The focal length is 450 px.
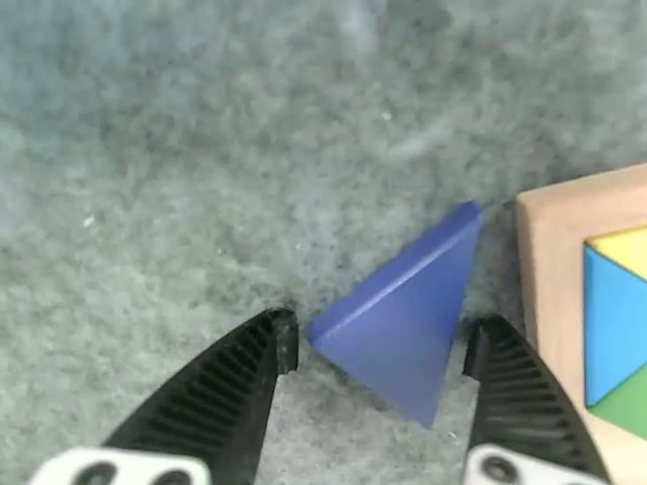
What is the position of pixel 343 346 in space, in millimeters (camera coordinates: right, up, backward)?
(2, -26, -116)

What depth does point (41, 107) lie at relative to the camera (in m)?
0.095

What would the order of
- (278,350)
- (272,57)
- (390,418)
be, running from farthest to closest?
(390,418) > (278,350) > (272,57)

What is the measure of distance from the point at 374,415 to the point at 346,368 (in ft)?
0.083

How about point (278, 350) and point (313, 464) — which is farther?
point (313, 464)

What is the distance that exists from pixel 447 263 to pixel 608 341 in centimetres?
4.3

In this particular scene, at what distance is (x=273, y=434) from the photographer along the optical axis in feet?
0.461

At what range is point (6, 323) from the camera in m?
0.123

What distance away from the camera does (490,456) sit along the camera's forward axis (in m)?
0.075

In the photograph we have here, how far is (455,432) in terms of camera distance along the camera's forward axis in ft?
0.449

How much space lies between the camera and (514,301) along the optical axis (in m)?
0.116

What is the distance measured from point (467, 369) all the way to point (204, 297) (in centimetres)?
7.0

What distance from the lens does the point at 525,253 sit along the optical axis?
0.341 feet

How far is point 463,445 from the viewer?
13.9 cm

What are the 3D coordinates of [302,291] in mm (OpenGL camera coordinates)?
(-8, -12, -116)

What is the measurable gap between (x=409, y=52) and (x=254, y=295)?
0.222 feet

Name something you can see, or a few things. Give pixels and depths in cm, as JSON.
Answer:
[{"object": "dark blue triangle", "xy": [404, 302], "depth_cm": 11.0}]
